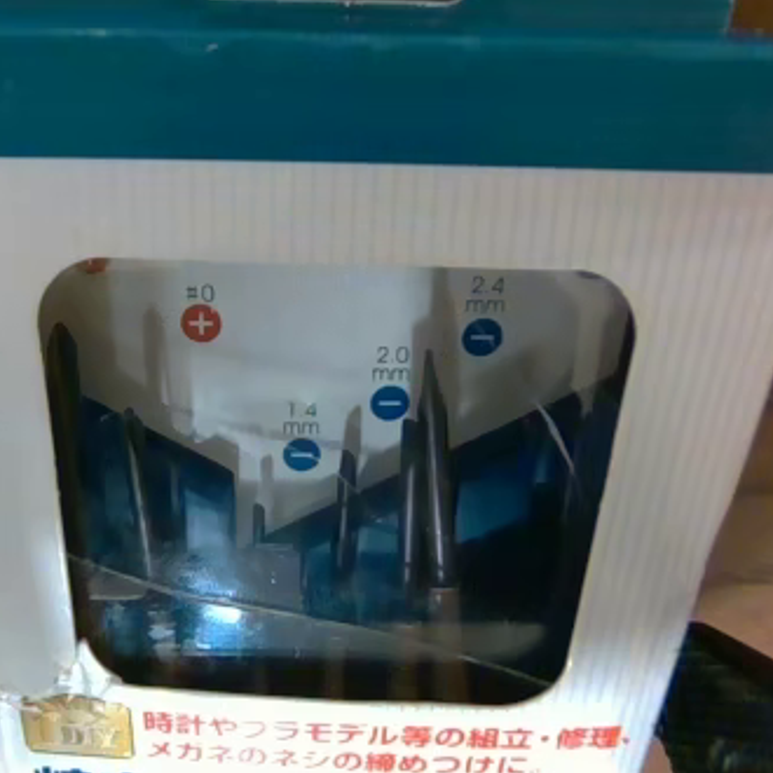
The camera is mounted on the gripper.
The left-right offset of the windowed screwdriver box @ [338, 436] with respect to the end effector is 6 millimetres right.
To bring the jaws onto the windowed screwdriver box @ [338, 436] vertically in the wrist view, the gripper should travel 34 millimetres up.
